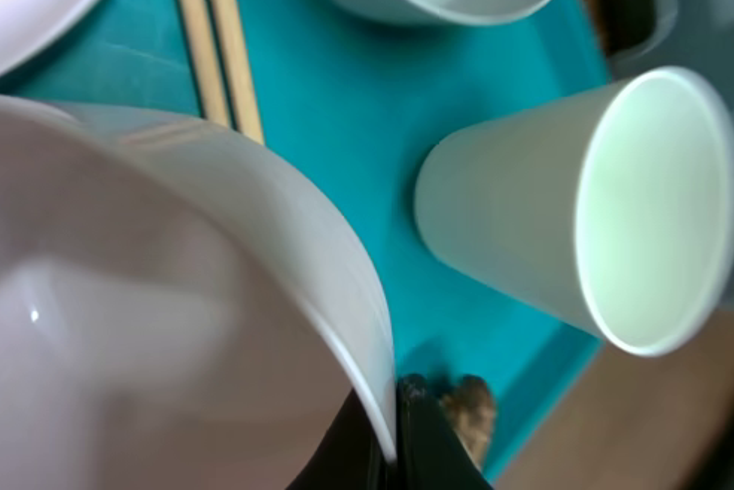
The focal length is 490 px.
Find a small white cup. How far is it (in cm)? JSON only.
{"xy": [578, 194], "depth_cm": 11.3}
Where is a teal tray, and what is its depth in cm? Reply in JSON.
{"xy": [369, 88], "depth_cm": 17.5}
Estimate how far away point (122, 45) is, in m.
0.13
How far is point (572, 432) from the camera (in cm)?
26.2
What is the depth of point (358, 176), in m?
0.18
